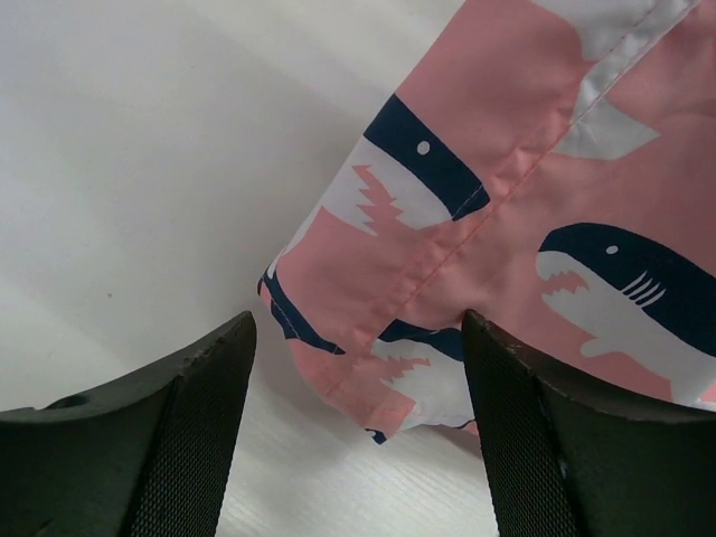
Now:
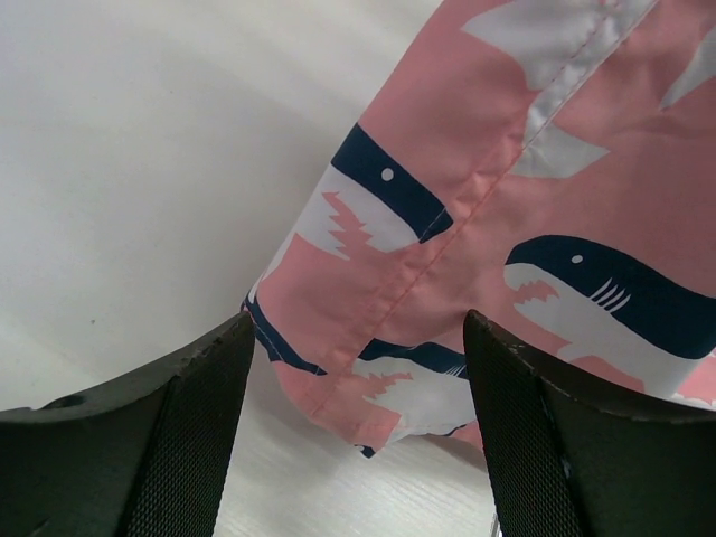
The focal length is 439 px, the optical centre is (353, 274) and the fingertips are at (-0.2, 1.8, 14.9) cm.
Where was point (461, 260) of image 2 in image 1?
[494, 242]
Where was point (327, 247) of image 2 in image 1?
[354, 222]
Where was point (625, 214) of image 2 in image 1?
[670, 207]
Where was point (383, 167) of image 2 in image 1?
[419, 140]
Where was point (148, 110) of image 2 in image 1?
[168, 85]
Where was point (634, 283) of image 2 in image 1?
[670, 277]
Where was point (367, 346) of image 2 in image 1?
[388, 326]
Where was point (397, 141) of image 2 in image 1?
[437, 112]
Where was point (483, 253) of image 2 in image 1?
[517, 236]
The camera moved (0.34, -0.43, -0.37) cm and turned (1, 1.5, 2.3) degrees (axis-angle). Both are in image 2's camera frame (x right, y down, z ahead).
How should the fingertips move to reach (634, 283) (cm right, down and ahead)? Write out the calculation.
In image 1: (670, 277)
Lens distortion: small
Corrected for the turn = (670, 277) rotated by (-1, -1.5, -2.3) degrees = (653, 272)
Shift in x = 653 − 634 = 19 px
Pixels from centre = 653 − 353 = 300 px
Depth = (focal length × move right − pixels from centre × move ahead) ÷ shift = (439 × 0.34 − 300 × (-0.37)) ÷ 19 = (149.26 − (-111)) ÷ 19 = 260.26 ÷ 19 = 13.7 cm
Right of the camera = (x − centre x) × depth ÷ focal length = (634 − 353) × 13.7 ÷ 439 = 8.8 cm
Down from the camera = (y − centre y) × depth ÷ focal length = (283 − 274) × 13.7 ÷ 439 = 0.3 cm
Offset = (right, down, depth) − fingertips = (8.8, 0.3, 13.7) − (-0.2, 1.8, 14.9) = (9.0, -1.5, -1.2) cm
Between the fingers? no
